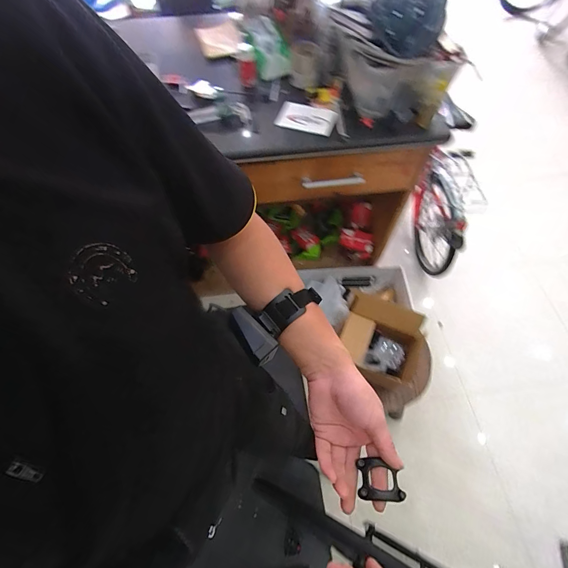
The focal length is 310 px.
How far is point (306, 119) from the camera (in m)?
0.880
